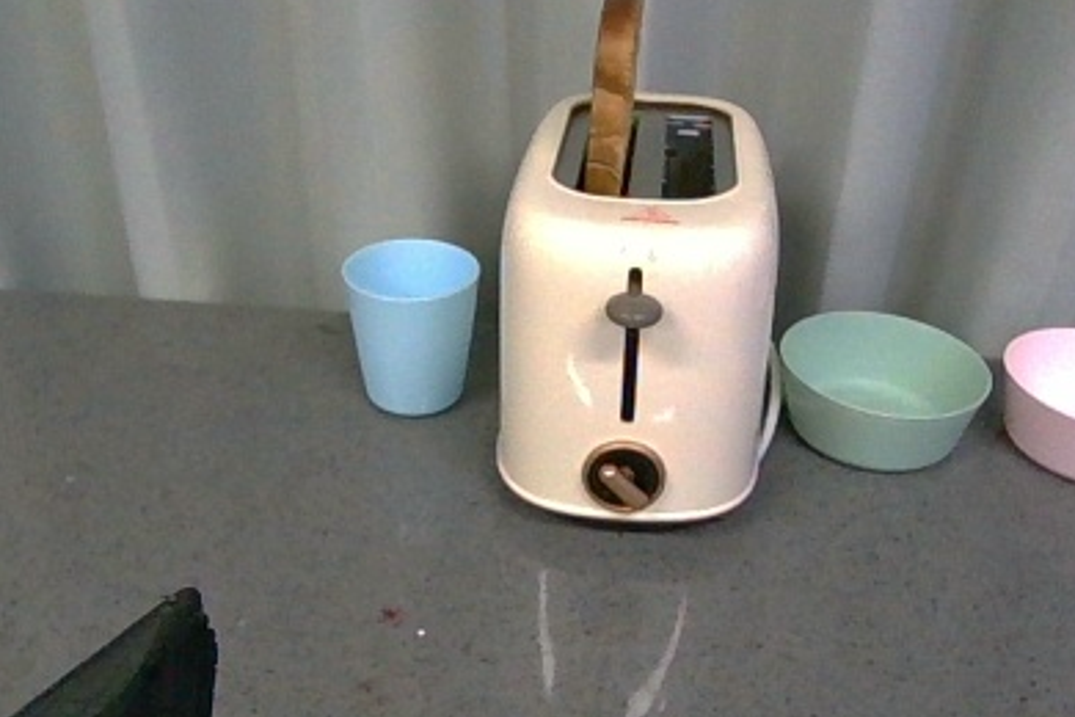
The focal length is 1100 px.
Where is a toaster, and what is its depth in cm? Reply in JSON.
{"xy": [635, 293], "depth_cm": 47.2}
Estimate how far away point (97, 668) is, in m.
0.09
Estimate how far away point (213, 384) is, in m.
0.67
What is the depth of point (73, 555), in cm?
53.0
